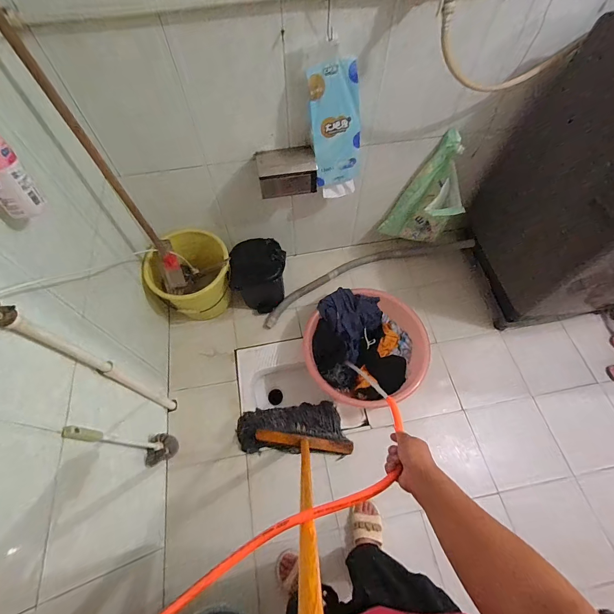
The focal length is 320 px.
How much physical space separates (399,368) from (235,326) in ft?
2.544

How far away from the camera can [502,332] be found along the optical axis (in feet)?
5.136

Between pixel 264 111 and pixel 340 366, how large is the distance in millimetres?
1007

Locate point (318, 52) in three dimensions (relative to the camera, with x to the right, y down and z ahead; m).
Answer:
(0.032, -0.736, 0.933)

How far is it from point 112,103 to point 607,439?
2220mm

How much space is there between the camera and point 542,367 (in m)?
1.476

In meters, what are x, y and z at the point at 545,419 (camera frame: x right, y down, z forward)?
(1.028, 0.484, 1.390)

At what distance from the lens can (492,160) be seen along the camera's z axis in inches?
53.14

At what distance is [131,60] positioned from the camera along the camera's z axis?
35.43 inches

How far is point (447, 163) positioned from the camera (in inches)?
52.49

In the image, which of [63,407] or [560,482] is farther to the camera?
[560,482]

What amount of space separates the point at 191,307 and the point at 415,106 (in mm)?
1207

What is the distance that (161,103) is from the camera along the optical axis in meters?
1.011

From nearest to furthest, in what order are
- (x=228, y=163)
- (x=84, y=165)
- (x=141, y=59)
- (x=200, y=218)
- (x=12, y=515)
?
(x=12, y=515), (x=141, y=59), (x=84, y=165), (x=228, y=163), (x=200, y=218)

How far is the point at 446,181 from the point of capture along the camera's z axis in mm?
1378

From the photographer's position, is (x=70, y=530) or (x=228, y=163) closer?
(x=70, y=530)

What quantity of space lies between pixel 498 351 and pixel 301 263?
1.061 meters

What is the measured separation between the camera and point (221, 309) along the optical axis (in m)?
1.519

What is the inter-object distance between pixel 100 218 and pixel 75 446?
0.717m

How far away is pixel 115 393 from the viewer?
981mm

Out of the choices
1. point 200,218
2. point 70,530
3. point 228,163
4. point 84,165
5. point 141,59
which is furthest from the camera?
point 200,218

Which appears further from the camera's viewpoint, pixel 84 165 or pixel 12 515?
pixel 84 165

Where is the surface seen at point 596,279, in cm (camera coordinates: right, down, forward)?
(134.3, -12.9, 149.5)
